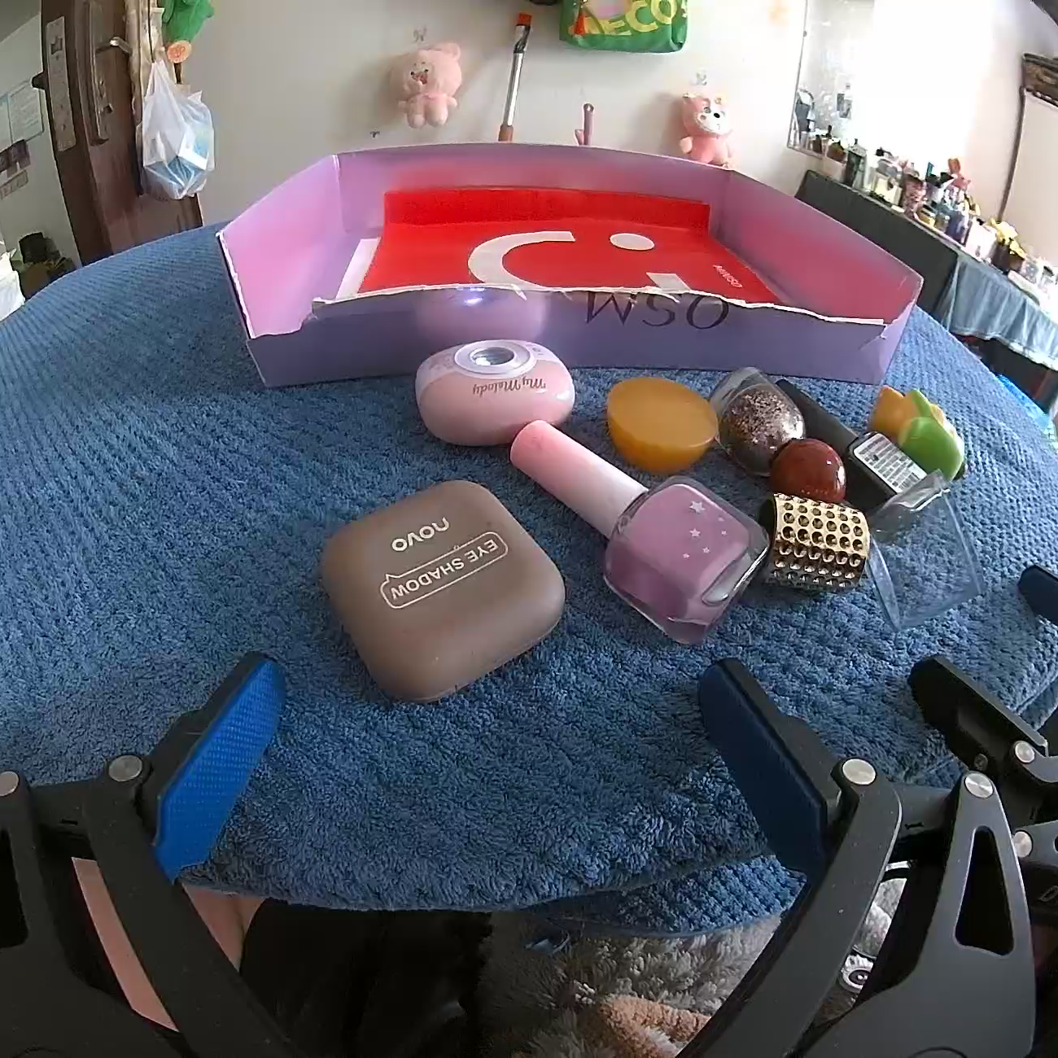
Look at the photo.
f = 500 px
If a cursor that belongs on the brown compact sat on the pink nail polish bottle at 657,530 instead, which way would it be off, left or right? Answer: right
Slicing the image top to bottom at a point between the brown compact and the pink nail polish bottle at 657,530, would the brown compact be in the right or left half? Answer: left
